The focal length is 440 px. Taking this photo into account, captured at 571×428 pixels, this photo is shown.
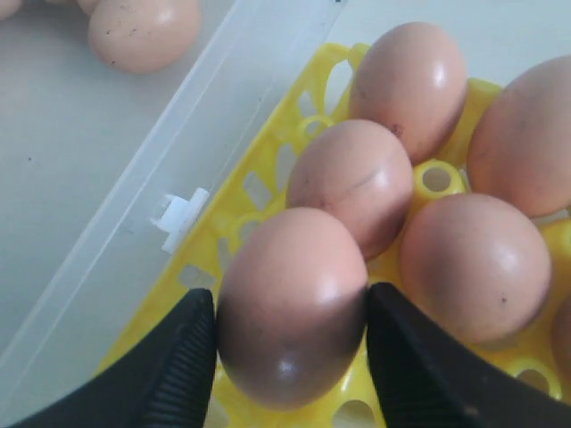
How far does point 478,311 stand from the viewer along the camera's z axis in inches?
4.72

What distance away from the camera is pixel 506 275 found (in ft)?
0.382

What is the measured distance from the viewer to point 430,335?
0.088 m

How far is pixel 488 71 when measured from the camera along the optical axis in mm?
225

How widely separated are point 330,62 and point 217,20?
0.101 metres

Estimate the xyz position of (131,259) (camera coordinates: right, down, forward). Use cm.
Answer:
(-7.4, 3.0, 21.3)

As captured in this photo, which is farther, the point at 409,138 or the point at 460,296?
the point at 409,138

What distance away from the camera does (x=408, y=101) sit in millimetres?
146

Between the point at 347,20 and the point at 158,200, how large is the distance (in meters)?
0.145

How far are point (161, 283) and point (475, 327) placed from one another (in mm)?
108

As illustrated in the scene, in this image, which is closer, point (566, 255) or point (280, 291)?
point (280, 291)

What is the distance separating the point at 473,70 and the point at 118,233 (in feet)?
0.646

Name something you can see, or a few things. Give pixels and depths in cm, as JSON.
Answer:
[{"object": "yellow tray", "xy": [235, 234], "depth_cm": 15.9}, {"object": "box wall", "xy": [193, 133], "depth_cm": 23.6}, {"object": "brown egg", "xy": [292, 267], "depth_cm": 10.6}]

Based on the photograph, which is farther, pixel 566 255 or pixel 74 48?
pixel 74 48

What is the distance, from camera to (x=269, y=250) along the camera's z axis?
111 mm

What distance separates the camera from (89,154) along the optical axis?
0.240 metres

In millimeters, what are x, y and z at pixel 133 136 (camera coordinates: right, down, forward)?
(-82, -33, 240)

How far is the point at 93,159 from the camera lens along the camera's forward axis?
0.238 metres
